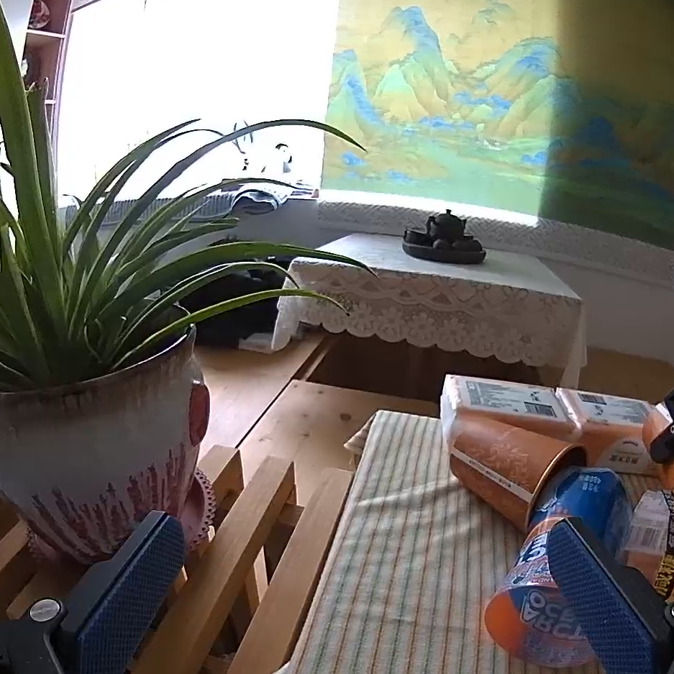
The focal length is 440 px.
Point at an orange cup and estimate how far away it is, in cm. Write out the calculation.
Position in the image: (502, 464)
Endpoints: (478, 496), (530, 430)
Span in the image = sqrt((530 - 478)^2 + (496 - 430)^2) = 84 px
Actual span ≈ 6.0 cm
Depth = focal length * actual span / span in the image = 440 * 6.0 / 84 = 31.4 cm
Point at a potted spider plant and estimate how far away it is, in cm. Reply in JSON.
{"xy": [119, 415], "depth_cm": 18.5}
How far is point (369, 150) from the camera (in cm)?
154.3
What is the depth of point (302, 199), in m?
1.67
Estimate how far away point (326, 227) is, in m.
1.68
